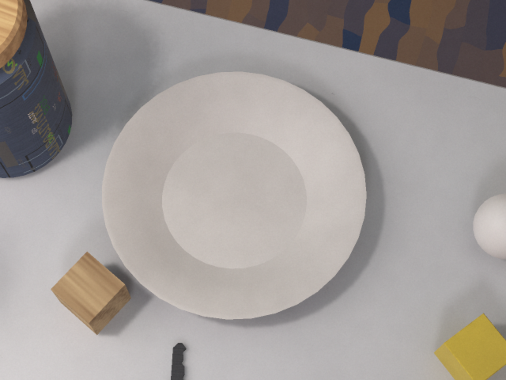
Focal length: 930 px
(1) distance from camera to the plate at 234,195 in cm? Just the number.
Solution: 58.3
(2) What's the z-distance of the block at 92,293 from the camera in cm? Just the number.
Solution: 53.0
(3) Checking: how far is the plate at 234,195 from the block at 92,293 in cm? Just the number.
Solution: 11.1
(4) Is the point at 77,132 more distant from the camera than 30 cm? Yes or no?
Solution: Yes.
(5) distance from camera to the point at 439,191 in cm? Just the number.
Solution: 59.0
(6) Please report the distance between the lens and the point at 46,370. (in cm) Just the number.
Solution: 54.6
